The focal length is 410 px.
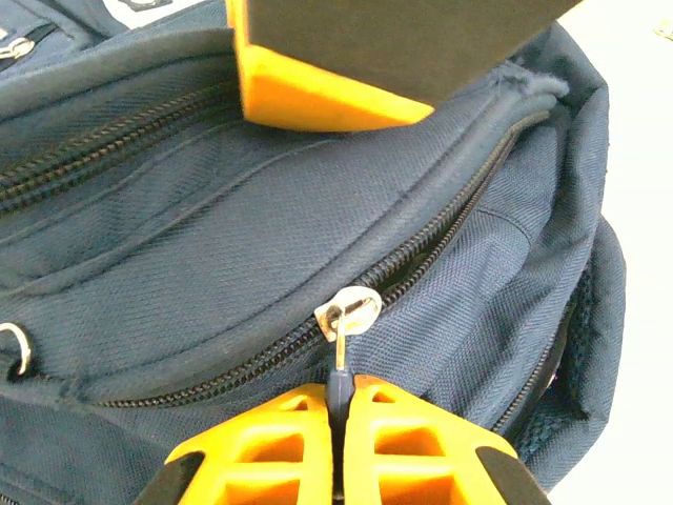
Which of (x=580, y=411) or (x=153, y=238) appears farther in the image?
(x=580, y=411)

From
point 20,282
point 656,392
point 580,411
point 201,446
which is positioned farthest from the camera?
point 656,392

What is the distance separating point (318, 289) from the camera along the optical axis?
0.279 feet

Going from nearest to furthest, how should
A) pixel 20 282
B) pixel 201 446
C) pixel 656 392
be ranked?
pixel 201 446
pixel 20 282
pixel 656 392

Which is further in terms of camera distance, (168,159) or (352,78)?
(168,159)

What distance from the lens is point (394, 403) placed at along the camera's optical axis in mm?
78

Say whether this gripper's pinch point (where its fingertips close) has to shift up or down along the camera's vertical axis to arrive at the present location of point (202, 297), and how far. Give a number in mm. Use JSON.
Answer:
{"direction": "up", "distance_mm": 25}

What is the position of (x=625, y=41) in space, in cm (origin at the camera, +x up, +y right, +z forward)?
(17.0, 23.9, 33.1)

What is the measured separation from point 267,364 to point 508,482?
0.168 ft

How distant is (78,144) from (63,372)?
4.8 cm

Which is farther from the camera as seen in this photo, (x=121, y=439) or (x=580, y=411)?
(x=580, y=411)

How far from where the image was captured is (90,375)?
86 mm

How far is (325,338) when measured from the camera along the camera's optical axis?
0.088m

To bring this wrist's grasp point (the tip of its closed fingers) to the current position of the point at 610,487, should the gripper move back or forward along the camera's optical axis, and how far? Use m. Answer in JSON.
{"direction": "forward", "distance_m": 0.095}

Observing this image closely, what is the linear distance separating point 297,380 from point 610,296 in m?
0.127

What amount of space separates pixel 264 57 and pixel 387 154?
0.042 m

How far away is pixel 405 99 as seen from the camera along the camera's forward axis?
0.240ft

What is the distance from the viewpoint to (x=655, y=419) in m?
0.202

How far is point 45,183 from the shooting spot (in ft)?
0.261

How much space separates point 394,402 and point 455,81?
60 mm

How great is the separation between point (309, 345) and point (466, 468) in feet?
0.134

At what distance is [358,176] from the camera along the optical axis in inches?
3.63

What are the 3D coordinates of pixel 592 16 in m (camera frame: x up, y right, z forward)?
(0.198, 0.221, 0.343)

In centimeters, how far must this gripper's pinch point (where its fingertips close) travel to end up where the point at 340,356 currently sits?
1.7

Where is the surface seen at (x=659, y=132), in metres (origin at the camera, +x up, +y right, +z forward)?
(0.083, 0.232, 0.287)

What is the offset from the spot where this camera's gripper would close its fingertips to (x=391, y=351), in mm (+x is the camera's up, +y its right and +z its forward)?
(8, 14, 10)

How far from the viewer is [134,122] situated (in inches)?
3.27
